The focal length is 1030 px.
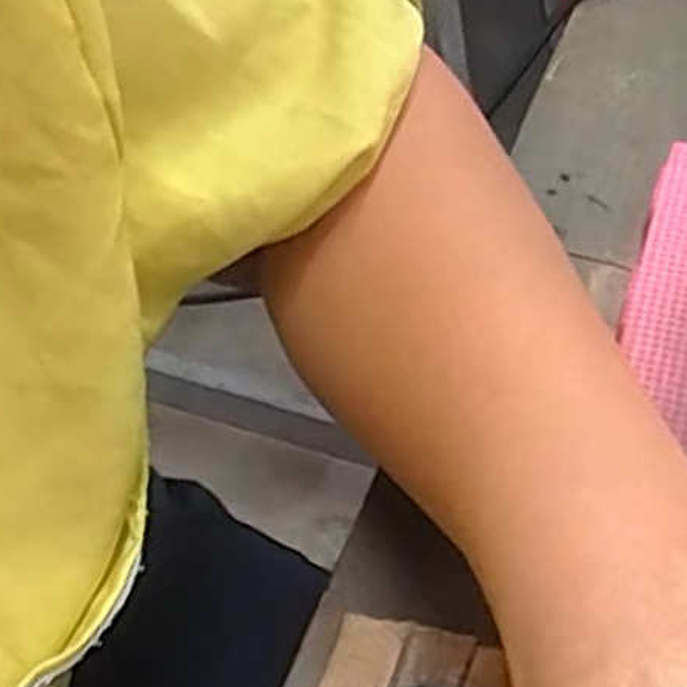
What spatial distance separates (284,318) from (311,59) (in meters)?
0.08

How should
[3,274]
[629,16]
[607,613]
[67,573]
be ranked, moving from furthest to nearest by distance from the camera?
[629,16], [67,573], [3,274], [607,613]

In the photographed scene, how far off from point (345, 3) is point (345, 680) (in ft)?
0.59

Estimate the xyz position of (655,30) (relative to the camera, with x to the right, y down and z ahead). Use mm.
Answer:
(148, -150, 471)

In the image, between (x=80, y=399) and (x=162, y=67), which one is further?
(x=162, y=67)

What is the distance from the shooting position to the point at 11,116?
201 millimetres

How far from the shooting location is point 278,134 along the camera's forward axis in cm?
26.9

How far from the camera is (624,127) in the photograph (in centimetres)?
42.5

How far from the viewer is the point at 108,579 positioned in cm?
25.4

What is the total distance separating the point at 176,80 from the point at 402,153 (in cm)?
6.2

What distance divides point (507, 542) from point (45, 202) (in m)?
0.11

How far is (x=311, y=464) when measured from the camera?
1.16 metres

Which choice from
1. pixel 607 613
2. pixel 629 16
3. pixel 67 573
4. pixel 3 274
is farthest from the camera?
pixel 629 16

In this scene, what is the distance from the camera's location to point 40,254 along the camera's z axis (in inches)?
8.55

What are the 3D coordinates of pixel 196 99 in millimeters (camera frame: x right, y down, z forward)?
(-36, -62, 266)

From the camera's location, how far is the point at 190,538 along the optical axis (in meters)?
0.50

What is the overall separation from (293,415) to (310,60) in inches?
29.31

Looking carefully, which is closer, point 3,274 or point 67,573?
point 3,274

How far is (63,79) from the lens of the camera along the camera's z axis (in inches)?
7.78

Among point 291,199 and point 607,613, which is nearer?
point 607,613

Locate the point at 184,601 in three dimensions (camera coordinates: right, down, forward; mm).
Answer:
(-71, 118, 490)

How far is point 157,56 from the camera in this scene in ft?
0.83

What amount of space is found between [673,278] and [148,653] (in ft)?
0.95
